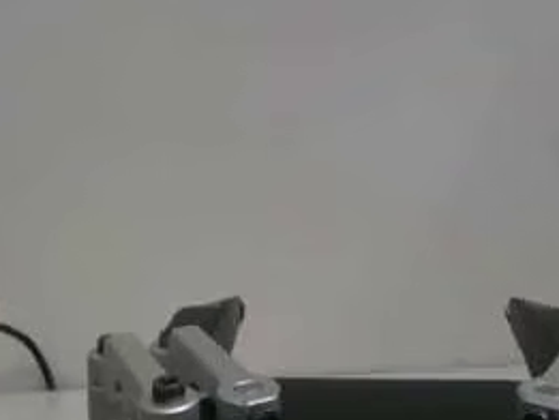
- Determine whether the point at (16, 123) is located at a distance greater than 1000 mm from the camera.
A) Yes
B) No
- B
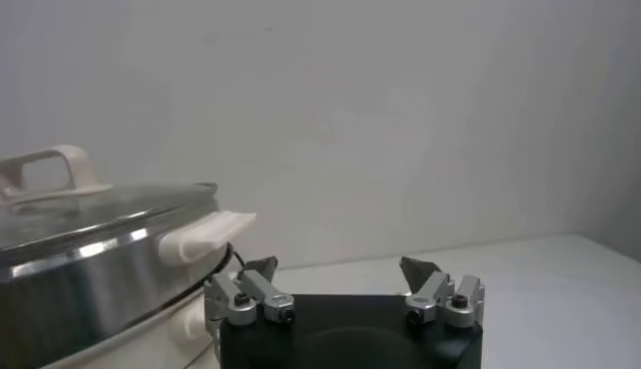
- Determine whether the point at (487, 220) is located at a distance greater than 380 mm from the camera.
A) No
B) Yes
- B
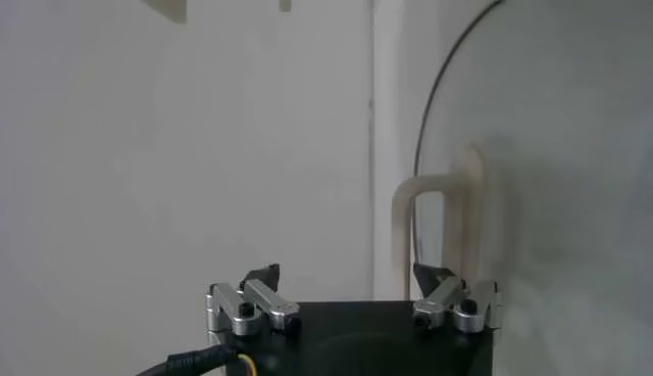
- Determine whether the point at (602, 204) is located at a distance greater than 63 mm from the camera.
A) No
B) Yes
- B
